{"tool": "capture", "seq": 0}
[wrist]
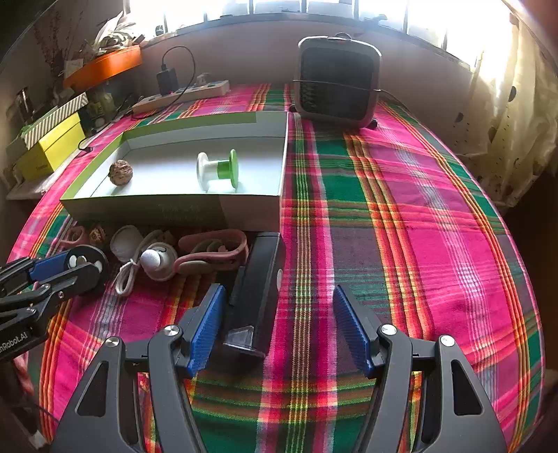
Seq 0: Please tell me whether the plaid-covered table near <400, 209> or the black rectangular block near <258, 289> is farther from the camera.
The plaid-covered table.
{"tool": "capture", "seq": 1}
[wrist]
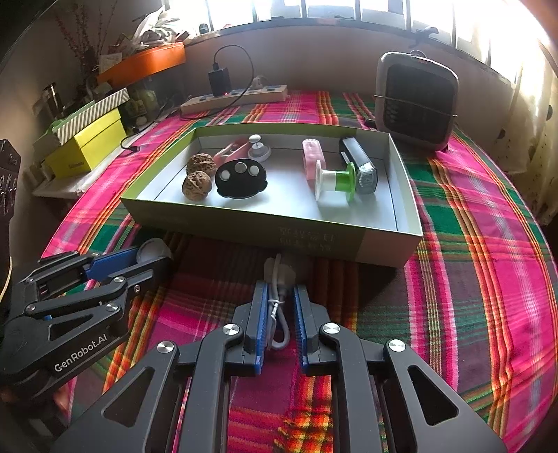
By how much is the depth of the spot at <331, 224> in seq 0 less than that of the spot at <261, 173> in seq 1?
2.8 centimetres.
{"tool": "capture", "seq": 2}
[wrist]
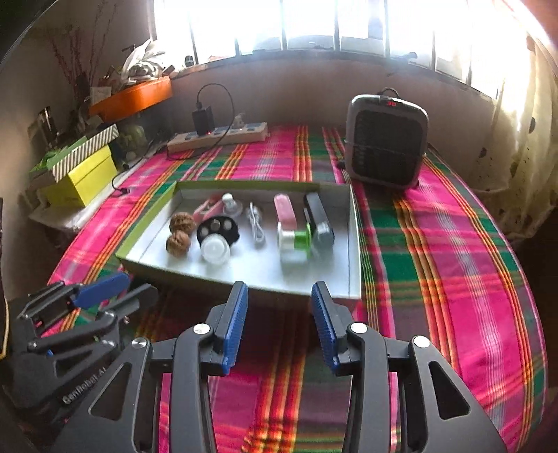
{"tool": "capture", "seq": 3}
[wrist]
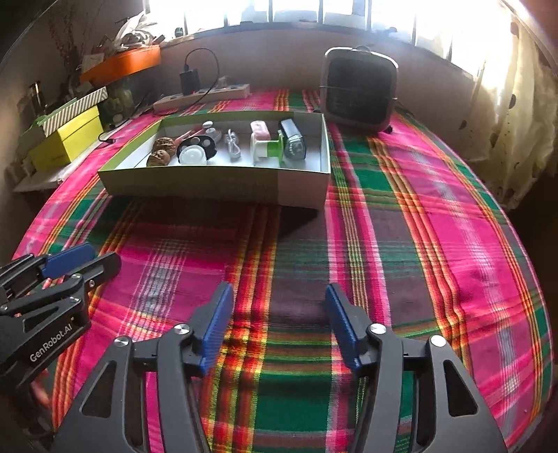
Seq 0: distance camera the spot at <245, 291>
10.1 centimetres.
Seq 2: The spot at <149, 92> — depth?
41.4 centimetres.
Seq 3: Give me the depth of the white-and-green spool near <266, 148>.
19.6 centimetres.
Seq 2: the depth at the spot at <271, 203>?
27.3 centimetres.
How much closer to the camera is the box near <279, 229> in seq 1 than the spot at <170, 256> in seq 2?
9.3 centimetres.
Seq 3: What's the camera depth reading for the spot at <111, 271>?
12.4 centimetres.
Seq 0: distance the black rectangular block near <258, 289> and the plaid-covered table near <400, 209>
14.6 centimetres.
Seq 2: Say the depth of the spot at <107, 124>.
42.2 centimetres.
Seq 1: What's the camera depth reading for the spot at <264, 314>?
9.0 centimetres.
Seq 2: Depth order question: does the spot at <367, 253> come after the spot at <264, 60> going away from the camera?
No.
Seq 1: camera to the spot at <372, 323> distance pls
11.2 centimetres.
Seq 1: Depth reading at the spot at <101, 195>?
24.2 centimetres.
